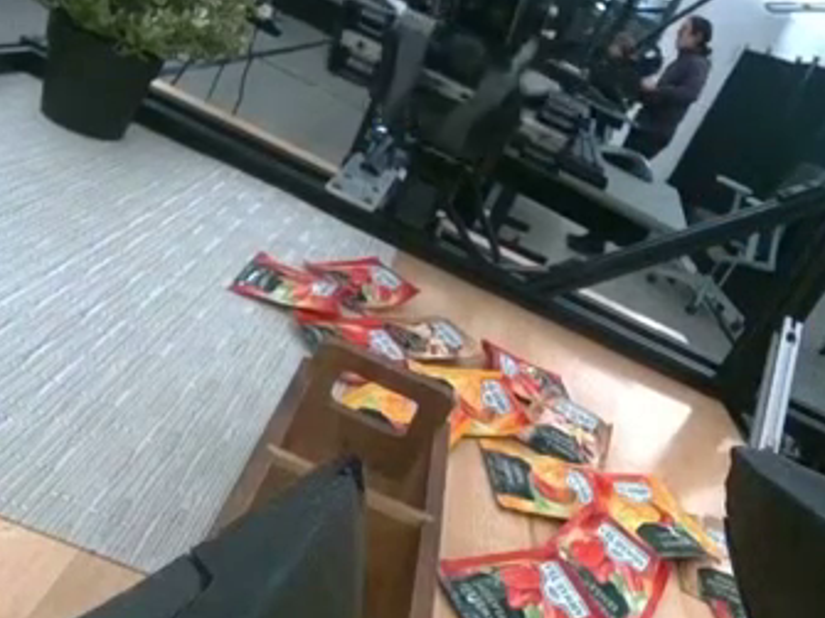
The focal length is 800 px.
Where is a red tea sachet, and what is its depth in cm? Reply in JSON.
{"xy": [272, 284], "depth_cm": 55.0}
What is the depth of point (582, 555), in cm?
42.3
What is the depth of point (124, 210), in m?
0.542
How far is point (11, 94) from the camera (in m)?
0.631
